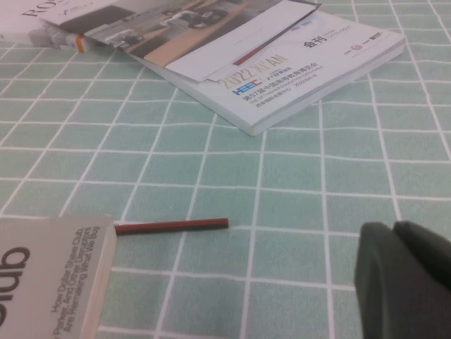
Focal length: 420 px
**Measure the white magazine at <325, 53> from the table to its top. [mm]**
16 millimeters

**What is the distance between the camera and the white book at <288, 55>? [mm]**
444 millimeters

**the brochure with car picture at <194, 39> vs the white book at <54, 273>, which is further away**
the brochure with car picture

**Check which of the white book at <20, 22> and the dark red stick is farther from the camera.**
the white book

